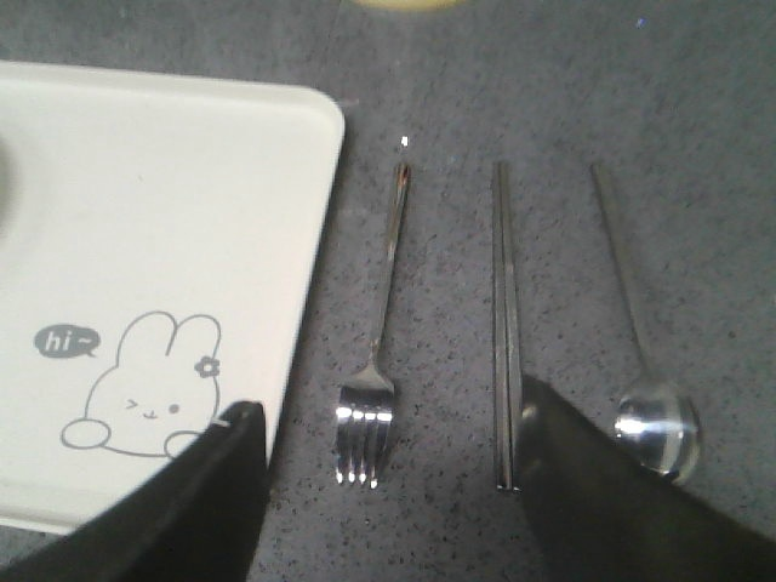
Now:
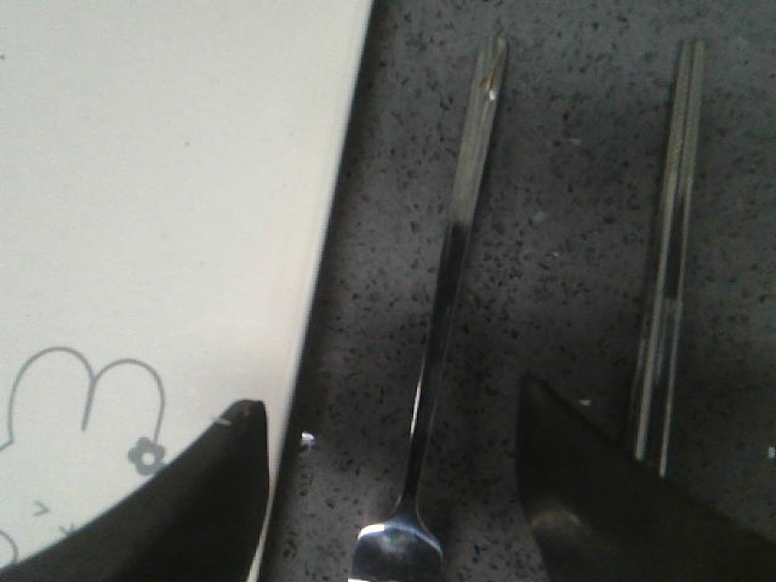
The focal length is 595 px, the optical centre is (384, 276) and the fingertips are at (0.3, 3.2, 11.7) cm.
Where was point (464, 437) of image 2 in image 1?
[404, 345]
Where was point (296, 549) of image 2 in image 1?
[301, 417]
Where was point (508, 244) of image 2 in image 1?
[419, 248]
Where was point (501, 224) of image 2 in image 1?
[414, 240]
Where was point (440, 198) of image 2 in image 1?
[381, 230]
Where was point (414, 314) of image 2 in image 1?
[370, 284]
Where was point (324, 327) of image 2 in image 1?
[318, 294]
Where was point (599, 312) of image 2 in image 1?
[472, 277]
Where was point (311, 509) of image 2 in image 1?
[311, 392]
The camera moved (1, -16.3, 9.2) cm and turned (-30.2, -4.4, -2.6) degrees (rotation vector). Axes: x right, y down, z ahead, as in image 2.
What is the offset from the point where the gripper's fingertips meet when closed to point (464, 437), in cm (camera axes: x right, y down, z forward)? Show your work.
Match in image 1: (404, 345)
Lens distortion: small
Corrected for the turn = (404, 345) rotated by (30.2, 4.4, 2.6) degrees = (459, 18)
Parallax in y = 18 - 437 = -419 px
Pixels from centre = 18 - 276 = -258 px
Depth = (focal length · move down - pixels from centre · move ahead) / parallax = (595 · (-16.3) - (-258) · 9.2) / (-419) = (-9698.5 - (-2373.6)) / (-419) = -7324.9 / (-419) = 17.5 cm
Right of the camera = (x - centre x) · depth / focal length = (464 - 384) · 17.5 / 595 = 2.4 cm
Down from the camera = (y - centre y) · depth / focal length = (437 - 276) · 17.5 / 595 = 4.7 cm
From the fingertips = (right, down, depth) - fingertips = (2.4, 4.7, 17.5) - (0.3, 3.2, 11.7) = (2.1, 1.5, 5.8) cm
Would the fingertips close on that exact spot? no
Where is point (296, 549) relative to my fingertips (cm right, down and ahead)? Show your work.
Match in image 1: (301, 417)
Lens distortion: small
Corrected for the turn = (301, 417) rotated by (30.2, 4.4, 2.6) degrees = (348, 93)
Parallax in y = 93 - 549 = -456 px
Pixels from centre = 93 - 276 = -183 px
Depth = (focal length · move down - pixels from centre · move ahead) / parallax = (595 · (-16.3) - (-183) · 9.2) / (-456) = (-9698.5 - (-1683.6)) / (-456) = -8014.9 / (-456) = 17.6 cm
Right of the camera = (x - centre x) · depth / focal length = (296 - 384) · 17.6 / 595 = -2.6 cm
Down from the camera = (y - centre y) · depth / focal length = (549 - 276) · 17.6 / 595 = 8.1 cm
From the fingertips = (right, down, depth) - fingertips = (-2.6, 8.1, 17.6) - (0.3, 3.2, 11.7) = (-2.9, 4.9, 5.9) cm
Would the fingertips close on that exact spot? no
